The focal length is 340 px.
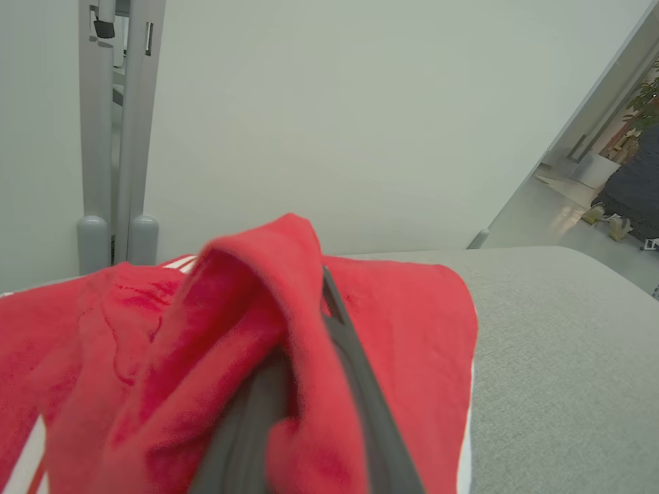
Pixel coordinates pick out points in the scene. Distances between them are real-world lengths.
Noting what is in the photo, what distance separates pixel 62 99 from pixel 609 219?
10.284ft

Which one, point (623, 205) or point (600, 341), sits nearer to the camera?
point (600, 341)

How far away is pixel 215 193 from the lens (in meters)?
0.558

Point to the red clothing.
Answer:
(128, 357)

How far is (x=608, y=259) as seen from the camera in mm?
2171

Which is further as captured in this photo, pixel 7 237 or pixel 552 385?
pixel 7 237

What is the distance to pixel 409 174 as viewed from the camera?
29.81 inches

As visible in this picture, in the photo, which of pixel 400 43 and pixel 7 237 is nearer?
pixel 7 237

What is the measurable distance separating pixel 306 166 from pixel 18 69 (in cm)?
41.1

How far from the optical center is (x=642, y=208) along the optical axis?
2.461 metres

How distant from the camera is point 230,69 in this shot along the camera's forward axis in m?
0.461

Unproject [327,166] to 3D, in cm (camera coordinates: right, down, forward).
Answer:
(-0.4, -14.8, 63.7)

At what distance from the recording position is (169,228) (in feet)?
1.814

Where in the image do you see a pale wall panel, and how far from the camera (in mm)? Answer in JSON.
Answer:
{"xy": [335, 124], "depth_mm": 592}

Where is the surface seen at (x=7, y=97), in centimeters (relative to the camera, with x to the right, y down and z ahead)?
(-37.0, -17.5, 35.3)

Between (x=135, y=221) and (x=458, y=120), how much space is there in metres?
0.644

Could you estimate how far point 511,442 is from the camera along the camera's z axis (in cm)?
22.9

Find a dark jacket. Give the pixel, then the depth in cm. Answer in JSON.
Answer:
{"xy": [658, 171], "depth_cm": 241.0}

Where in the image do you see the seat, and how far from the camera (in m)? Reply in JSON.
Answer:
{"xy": [576, 344], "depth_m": 0.376}

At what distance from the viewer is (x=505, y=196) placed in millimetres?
983

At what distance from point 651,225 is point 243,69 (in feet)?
10.051
